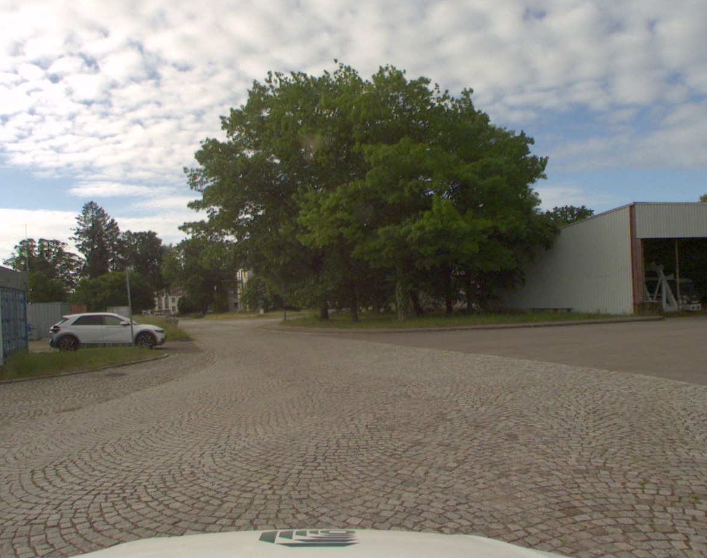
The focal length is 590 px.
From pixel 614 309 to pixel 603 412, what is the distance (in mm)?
26737

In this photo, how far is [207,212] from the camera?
4008cm

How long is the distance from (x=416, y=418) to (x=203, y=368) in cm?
1025

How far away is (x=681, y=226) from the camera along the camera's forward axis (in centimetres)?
3141

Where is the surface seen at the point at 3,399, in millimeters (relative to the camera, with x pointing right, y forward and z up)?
(-7199, 11312, -2434)

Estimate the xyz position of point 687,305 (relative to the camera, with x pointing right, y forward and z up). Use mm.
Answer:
(17344, 32597, -1458)

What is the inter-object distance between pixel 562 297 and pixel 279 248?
18.4 m

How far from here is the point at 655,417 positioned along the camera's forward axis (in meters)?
7.18

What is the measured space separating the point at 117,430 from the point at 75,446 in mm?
767

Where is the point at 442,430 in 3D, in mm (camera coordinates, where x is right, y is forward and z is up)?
(985, 6770, -1716)

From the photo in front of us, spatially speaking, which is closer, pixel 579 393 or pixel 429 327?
pixel 579 393

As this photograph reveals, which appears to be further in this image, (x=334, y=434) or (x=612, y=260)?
(x=612, y=260)

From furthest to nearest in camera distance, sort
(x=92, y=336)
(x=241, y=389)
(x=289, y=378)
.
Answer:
(x=92, y=336) → (x=289, y=378) → (x=241, y=389)

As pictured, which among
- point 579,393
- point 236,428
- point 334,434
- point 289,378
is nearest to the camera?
point 334,434

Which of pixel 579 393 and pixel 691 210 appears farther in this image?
pixel 691 210

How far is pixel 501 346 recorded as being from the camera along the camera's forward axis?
1712 centimetres

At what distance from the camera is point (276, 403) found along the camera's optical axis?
875cm

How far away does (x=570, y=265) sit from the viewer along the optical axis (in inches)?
1383

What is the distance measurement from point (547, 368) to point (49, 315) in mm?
36245

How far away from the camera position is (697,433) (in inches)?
253

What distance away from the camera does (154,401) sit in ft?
32.4

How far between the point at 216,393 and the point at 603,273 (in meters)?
27.6

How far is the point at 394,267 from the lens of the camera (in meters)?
35.5
